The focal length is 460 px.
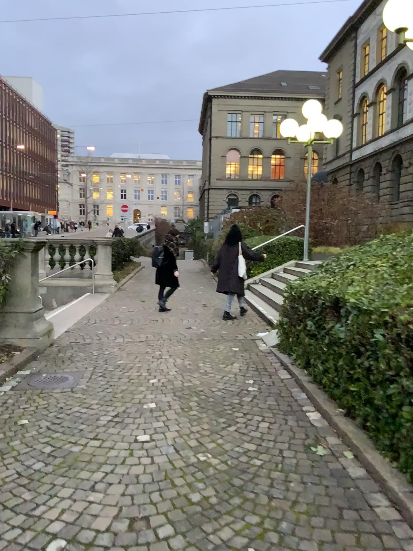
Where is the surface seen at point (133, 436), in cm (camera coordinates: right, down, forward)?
(-52, 120, 328)

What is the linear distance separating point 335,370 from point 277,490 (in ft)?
4.67

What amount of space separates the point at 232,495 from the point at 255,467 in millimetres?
347

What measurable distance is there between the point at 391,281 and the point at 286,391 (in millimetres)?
1416

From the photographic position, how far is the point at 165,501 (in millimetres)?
2508

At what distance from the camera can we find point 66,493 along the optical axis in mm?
2586

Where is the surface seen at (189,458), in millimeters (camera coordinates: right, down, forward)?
(-107, 1237, 2982)

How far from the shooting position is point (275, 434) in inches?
131

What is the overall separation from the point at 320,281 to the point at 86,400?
2.58 metres

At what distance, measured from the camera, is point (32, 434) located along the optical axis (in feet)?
11.0

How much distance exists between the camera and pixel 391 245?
4.83 metres

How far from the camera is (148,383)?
4.43 m

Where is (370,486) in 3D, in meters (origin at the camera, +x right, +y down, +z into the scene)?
(0.95, 1.25, 2.62)

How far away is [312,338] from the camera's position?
4.55 metres

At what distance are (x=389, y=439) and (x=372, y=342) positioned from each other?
0.65 metres

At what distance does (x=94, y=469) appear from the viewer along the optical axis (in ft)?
9.32

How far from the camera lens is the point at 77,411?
377 centimetres
